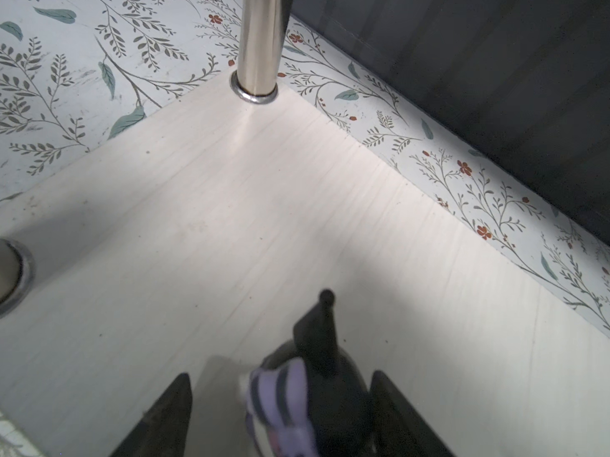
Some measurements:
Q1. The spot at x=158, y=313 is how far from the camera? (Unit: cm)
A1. 10.6 cm

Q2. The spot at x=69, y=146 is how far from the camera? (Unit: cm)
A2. 18.5 cm

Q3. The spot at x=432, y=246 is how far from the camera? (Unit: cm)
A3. 17.1 cm

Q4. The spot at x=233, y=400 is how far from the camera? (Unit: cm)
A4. 10.3 cm

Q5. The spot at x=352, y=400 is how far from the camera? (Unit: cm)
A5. 7.4 cm

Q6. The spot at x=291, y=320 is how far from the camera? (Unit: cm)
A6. 12.3 cm

